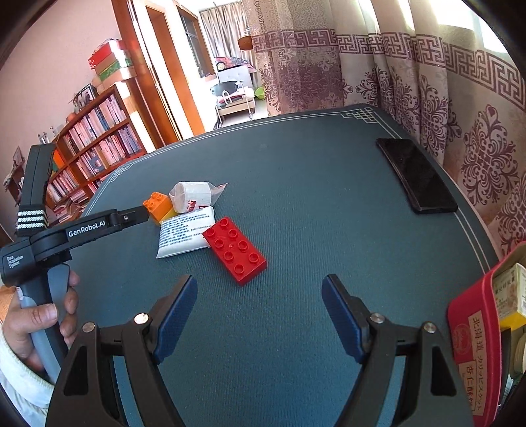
Operator: position of the white printed packet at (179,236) wrt camera, x right, y down, z forward, units inches?
Robot: (-3.6, 0.5, 8.6)
Operator: Measured from the camera, what are the coordinates of the bagged white roll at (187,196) along x right, y down, z forward? Please use inches.
Robot: (-3.3, -1.3, 8.8)
